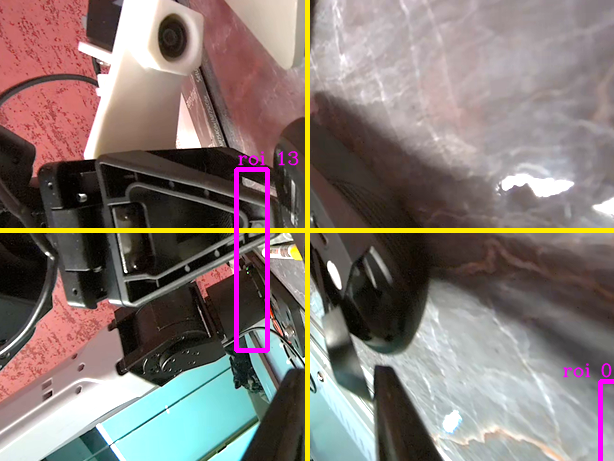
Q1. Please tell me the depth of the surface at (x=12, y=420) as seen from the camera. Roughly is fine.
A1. 12 inches

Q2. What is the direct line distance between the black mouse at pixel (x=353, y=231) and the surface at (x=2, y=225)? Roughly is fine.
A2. 9 inches

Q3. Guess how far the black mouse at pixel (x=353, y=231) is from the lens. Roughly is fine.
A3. 4 inches

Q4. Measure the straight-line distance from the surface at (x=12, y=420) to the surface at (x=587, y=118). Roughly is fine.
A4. 17 inches

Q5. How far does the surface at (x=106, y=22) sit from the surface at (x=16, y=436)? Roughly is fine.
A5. 13 inches

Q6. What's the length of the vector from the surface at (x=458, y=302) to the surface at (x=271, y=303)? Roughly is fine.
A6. 12 inches

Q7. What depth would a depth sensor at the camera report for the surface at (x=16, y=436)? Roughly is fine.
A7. 12 inches

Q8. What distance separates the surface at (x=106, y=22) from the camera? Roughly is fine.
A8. 6 inches

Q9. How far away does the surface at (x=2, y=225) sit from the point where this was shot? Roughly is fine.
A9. 8 inches

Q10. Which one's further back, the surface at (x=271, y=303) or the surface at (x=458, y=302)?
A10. The surface at (x=271, y=303)

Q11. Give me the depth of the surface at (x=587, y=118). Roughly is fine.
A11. 2 inches

